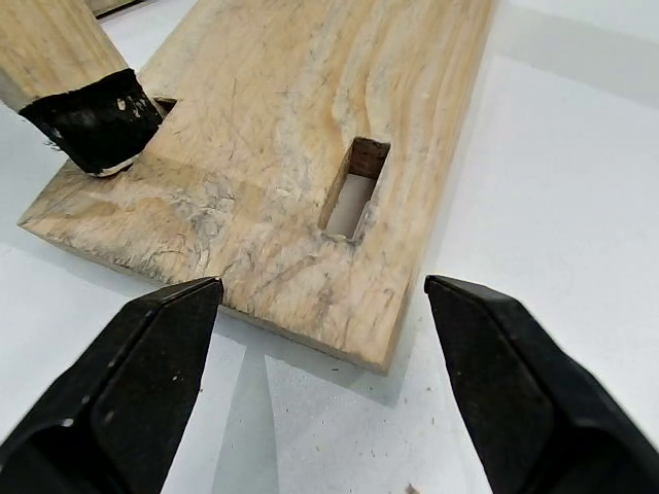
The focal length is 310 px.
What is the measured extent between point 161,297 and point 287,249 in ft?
0.148

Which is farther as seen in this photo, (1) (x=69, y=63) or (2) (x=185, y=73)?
(2) (x=185, y=73)

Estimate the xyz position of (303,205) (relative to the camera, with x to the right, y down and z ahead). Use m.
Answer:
(-0.009, -0.022, 0.114)

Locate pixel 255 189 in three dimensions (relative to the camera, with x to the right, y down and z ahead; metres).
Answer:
(-0.027, -0.029, 0.118)

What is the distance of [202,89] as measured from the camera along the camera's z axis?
0.462ft

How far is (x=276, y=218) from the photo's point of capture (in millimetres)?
113

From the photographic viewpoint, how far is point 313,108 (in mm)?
131

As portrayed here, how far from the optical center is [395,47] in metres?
0.142

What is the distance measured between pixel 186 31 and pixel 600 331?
0.227 m

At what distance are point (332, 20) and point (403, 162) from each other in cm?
9.1

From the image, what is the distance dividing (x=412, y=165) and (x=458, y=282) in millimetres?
53

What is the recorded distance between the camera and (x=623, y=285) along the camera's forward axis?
0.391 ft

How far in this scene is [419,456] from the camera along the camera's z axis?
99 millimetres

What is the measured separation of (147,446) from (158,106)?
140mm

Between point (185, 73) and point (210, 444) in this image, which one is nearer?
point (210, 444)

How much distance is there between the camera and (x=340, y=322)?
0.098m

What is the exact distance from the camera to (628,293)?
118 mm

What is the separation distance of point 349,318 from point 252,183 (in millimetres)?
63

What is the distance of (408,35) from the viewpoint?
145 millimetres

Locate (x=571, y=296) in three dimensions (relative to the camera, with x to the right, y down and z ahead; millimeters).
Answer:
(93, 12, 119)
